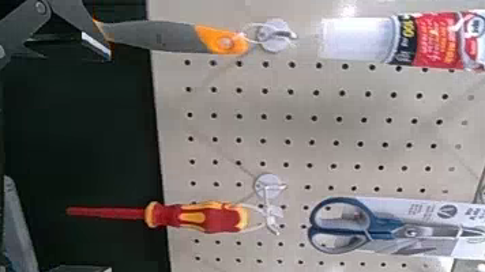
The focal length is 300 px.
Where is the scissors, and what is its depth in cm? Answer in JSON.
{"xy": [338, 234], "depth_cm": 29.7}
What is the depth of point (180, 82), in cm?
33.3
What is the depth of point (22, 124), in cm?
37.5
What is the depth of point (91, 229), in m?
0.423
